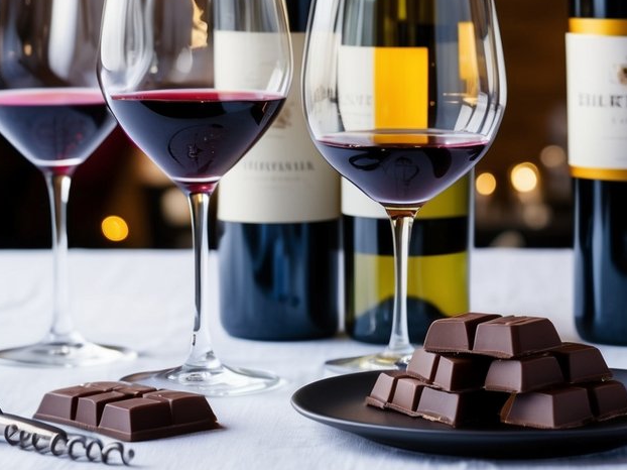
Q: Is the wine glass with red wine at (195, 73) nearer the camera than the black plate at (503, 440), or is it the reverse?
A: The black plate is closer to the camera.
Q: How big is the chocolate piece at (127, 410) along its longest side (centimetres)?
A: Around 7.8cm long.
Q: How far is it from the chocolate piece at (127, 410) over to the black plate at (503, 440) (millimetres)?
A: About 172mm, straight-line.
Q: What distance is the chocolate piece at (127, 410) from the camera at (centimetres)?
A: Looks like 98.0cm.
